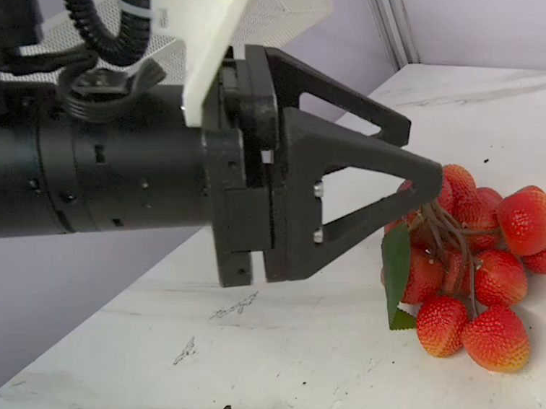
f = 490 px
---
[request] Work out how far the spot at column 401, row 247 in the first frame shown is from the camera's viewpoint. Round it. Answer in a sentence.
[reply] Its depth is about 28 cm.
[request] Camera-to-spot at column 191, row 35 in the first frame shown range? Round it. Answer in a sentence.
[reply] It's roughly 20 cm from the lens.
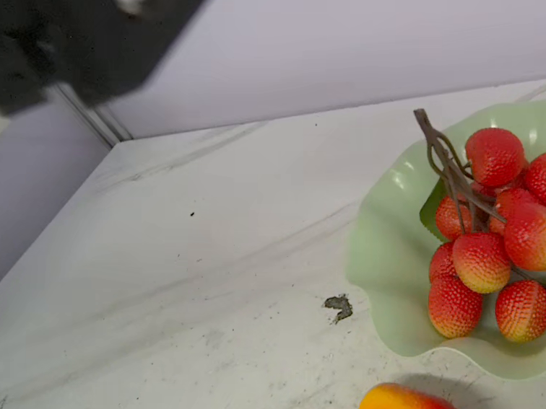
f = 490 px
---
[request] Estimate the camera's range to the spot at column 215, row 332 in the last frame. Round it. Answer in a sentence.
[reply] I'd estimate 46 cm.
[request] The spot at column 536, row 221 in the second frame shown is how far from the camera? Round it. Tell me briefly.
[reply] Maybe 25 cm.
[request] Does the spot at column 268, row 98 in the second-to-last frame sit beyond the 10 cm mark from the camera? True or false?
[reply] true
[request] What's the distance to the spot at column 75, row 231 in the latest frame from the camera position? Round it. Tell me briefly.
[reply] About 74 cm from the camera.
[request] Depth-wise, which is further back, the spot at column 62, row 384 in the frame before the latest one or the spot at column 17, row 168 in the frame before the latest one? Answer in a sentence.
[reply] That would be the spot at column 62, row 384 in the frame before the latest one.
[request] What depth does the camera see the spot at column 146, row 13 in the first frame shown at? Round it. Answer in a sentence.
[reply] Its depth is about 20 cm.
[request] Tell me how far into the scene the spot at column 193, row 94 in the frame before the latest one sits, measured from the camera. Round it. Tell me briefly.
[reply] 20 cm or so.
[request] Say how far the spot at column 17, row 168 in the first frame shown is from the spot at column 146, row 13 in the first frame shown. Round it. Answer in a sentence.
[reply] I get 7 cm.
